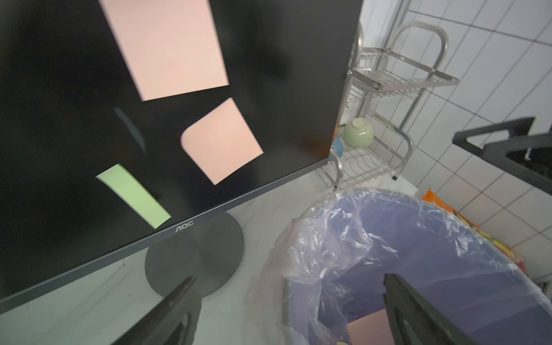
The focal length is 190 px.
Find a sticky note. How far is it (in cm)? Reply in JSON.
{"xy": [116, 176], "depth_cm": 19.0}
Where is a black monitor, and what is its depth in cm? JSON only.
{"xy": [72, 228], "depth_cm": 18.8}
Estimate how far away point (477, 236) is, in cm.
20.4
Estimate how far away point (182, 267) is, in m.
0.393
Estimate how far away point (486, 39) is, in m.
0.480
